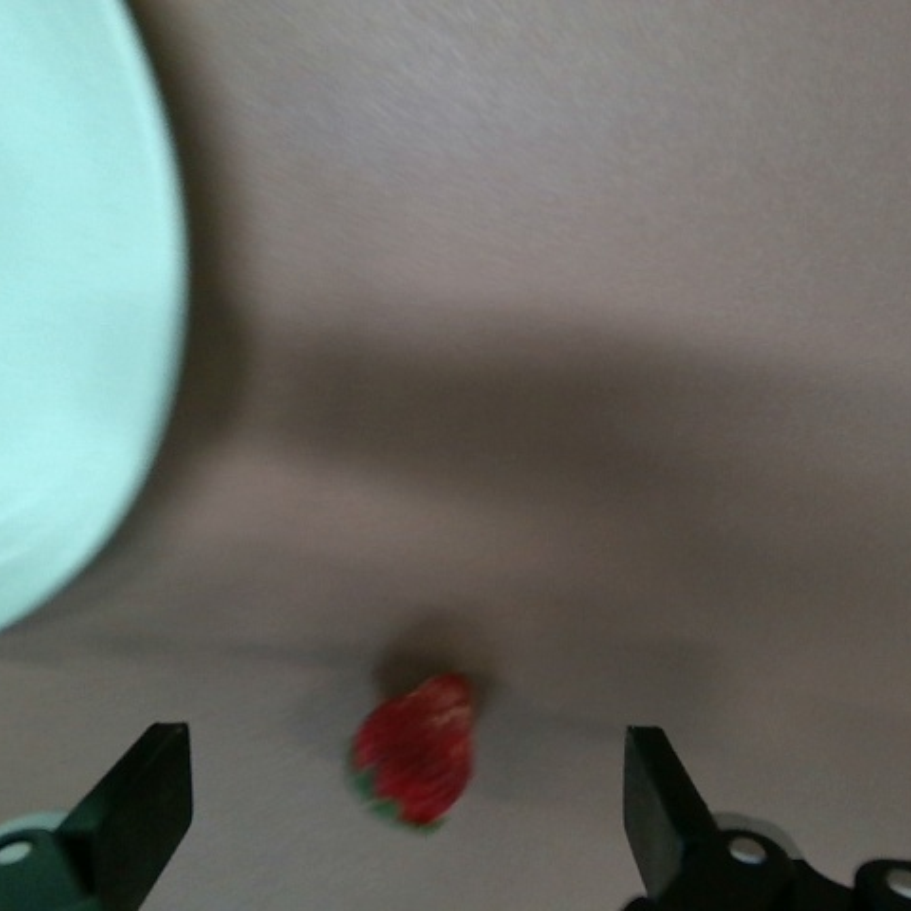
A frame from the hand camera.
Q: you need to point at the plate at 14,226 - up or down in your camera picture?
A: up
Q: Along the approach direction, how far is the strawberry at 409,760 past the fingertips (meters)? Leave out the unit.
A: 0.010
Q: in gripper frame, up/down to the strawberry at 409,760 (meters)?
A: 0.009 down
Q: what's the side-to-side gap from the fingers to the plate at 14,226
In meters, please.
A: 0.082 left
